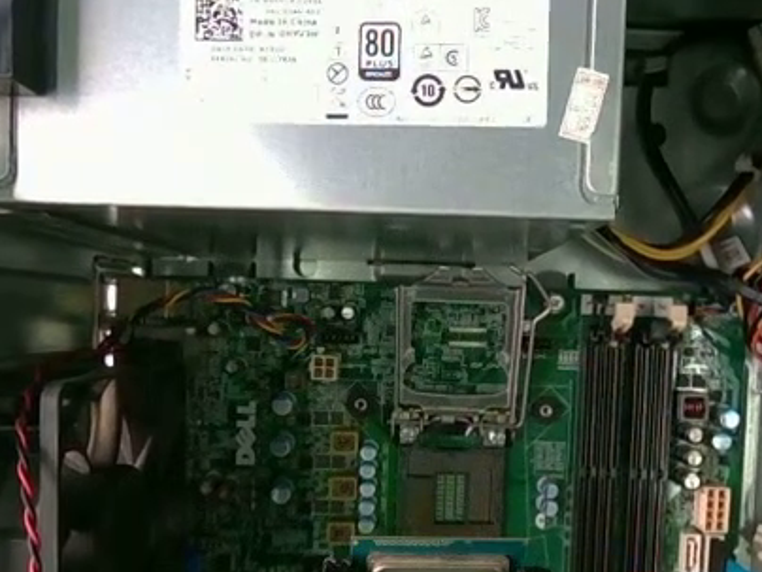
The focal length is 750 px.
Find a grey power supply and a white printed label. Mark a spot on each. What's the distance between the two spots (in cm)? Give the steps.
Grey power supply: pixel (97, 100), depth ≈ 15.7 cm
White printed label: pixel (374, 23), depth ≈ 15.7 cm
Gap across the image ≈ 6.1 cm
Depth gap = 15.7 − 15.7 = 0.0 cm
Total distance = √(gap across the image² + depth gap²) = √(6.1² + 0.0²) = 6.1 cm
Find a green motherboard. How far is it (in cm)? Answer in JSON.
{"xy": [285, 542], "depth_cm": 30.6}
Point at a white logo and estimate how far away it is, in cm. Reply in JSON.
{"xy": [242, 438], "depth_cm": 30.4}
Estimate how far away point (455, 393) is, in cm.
30.1
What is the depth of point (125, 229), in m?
0.22
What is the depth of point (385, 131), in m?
0.16
